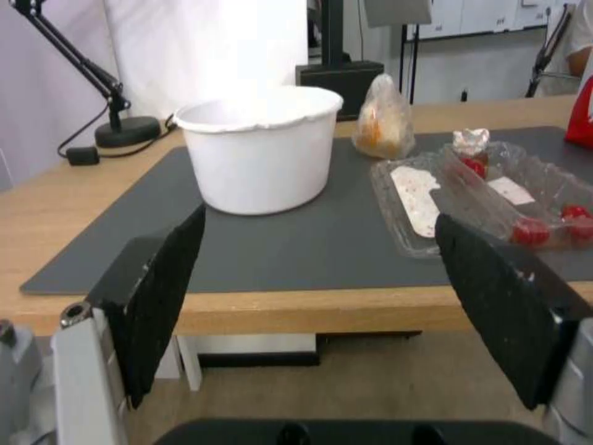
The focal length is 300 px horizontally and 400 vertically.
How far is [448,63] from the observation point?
2.834 meters

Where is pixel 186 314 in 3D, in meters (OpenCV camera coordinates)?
(-0.099, 0.061, 0.270)

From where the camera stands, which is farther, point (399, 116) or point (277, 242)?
point (399, 116)

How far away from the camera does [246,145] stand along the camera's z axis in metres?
0.329

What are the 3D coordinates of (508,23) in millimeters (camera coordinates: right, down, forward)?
(1827, -1299, 2558)

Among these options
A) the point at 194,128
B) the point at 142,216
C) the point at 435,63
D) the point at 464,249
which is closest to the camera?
the point at 464,249

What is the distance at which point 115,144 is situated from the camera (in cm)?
65.0

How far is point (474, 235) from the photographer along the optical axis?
102 mm

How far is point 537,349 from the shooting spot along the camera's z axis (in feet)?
0.254

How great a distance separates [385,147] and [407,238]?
19.7cm

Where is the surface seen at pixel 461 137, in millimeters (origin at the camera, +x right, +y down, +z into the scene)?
(283, -112, 512)

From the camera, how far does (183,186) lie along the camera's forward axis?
1.505 ft

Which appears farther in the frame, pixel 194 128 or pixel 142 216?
pixel 142 216

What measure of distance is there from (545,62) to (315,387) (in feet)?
6.752

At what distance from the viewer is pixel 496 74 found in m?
2.851

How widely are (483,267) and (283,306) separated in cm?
18.7

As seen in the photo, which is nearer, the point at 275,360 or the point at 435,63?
the point at 275,360

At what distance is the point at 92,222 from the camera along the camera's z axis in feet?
1.256

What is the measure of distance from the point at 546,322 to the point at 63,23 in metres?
1.054

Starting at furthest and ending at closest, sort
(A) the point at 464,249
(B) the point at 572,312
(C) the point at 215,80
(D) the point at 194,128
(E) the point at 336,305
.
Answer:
1. (C) the point at 215,80
2. (D) the point at 194,128
3. (E) the point at 336,305
4. (A) the point at 464,249
5. (B) the point at 572,312

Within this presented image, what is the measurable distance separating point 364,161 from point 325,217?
168 millimetres

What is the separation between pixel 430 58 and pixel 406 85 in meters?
0.323

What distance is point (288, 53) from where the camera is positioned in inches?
31.97
